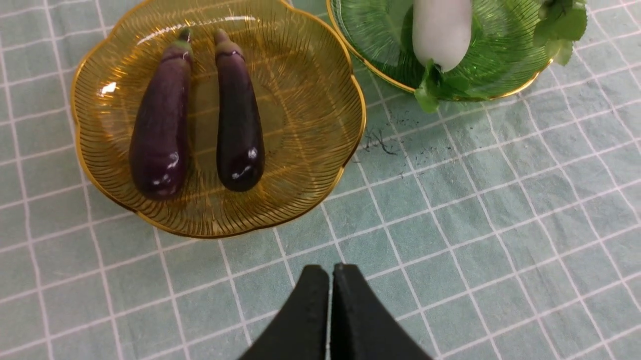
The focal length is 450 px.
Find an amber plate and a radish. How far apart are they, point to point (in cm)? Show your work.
Amber plate: at (297, 55), depth: about 45.6 cm
Radish: at (441, 25), depth: about 43.1 cm
Gap in the image plane: about 14.0 cm
Depth gap = 45.6 - 43.1 = 2.5 cm
Distance = sqrt(gap in the image plane^2 + depth gap^2) = sqrt(14.0^2 + 2.5^2) = 14.2 cm
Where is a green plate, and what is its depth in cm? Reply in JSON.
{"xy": [502, 65], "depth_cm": 48.1}
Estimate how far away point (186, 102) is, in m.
0.402
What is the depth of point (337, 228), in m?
0.404
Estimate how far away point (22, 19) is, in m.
0.448
